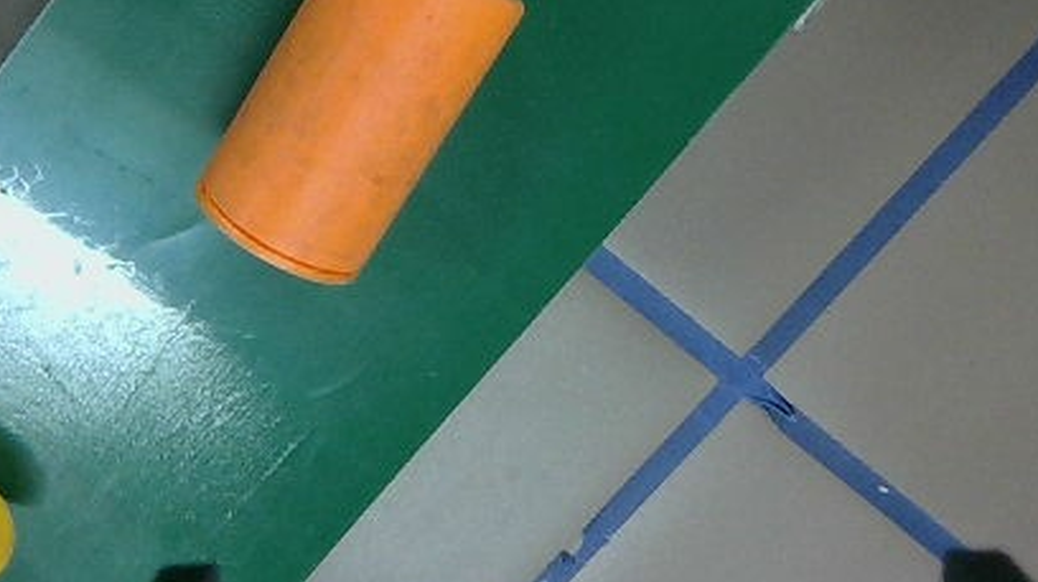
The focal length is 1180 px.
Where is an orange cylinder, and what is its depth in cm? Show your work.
Pixel: (387, 49)
Edge pixels: (273, 54), (435, 151)
Apparent size = sqrt((435 - 273)**2 + (151 - 54)**2) = 189 px
Real size ~ 4.5 cm
Distance from the camera = focal length * real size / apparent size = 1180 * 4.5 / 189 = 28.1 cm
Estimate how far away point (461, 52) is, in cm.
27.6
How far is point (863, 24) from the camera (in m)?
0.378
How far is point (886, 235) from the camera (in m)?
0.395
